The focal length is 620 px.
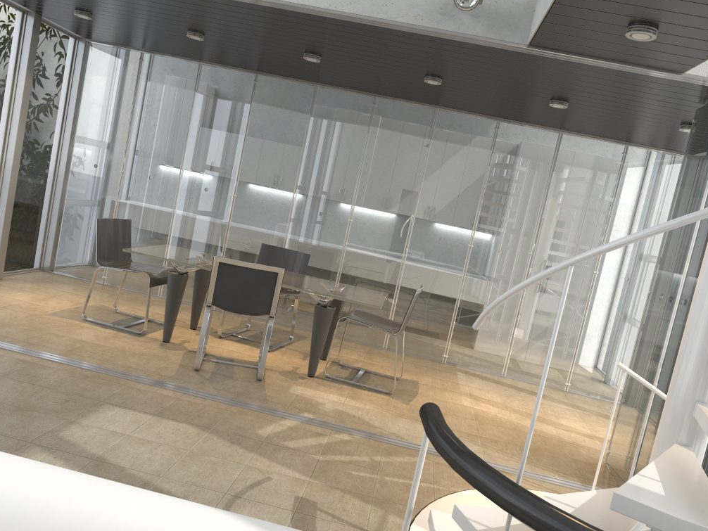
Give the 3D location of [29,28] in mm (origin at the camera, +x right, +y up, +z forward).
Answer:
(-3185, 2330, 6148)

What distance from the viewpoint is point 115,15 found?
18.0 feet

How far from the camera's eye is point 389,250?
6.85 m

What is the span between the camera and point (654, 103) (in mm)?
4603

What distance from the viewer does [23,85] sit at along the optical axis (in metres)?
6.20

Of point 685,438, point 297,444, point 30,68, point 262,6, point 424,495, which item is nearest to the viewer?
point 685,438

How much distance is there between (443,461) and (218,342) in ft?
8.54

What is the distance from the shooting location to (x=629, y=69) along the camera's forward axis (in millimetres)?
3881

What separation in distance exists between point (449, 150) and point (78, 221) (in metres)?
4.31

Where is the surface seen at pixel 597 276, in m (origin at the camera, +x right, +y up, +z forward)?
(2.57, -0.11, 6.57)

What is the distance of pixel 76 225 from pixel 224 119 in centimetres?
215

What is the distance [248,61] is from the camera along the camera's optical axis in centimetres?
632

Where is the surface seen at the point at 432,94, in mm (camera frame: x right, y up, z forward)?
(759, 1654, 6037)

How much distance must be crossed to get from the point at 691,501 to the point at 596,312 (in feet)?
15.8

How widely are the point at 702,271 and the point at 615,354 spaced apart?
4238 mm

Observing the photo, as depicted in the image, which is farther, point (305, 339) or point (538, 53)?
point (305, 339)

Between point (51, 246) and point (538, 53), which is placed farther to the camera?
point (51, 246)

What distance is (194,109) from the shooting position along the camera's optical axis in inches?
275

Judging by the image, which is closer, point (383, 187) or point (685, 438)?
point (685, 438)

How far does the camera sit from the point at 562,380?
670 centimetres

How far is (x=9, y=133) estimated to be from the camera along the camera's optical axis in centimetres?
626

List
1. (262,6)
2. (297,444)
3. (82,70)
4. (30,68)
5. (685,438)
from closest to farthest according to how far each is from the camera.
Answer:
(685,438) < (297,444) < (262,6) < (30,68) < (82,70)

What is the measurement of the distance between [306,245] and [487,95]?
8.40 feet
